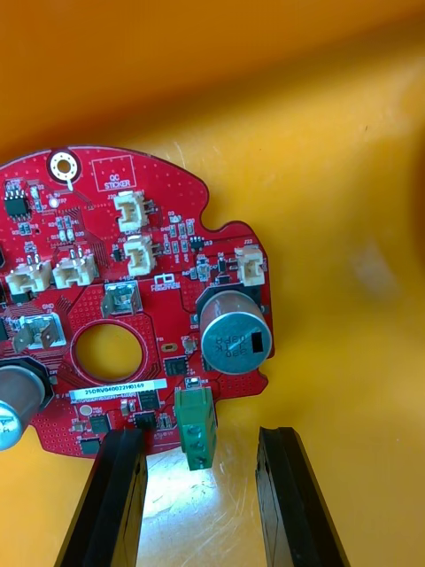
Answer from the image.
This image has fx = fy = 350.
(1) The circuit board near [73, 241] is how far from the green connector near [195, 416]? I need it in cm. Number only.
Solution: 5.5
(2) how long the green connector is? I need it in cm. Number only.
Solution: 2.0
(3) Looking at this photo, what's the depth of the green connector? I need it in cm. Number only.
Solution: 9.2
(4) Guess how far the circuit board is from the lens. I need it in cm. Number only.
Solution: 8.7
